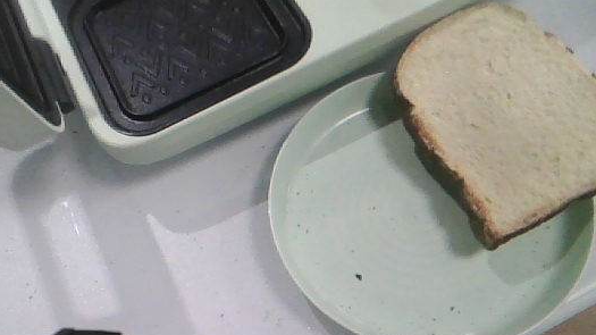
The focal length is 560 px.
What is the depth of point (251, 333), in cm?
33.9
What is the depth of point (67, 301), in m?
0.361
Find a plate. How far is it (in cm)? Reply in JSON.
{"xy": [384, 252], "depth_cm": 34.5}
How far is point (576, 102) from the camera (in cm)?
33.7
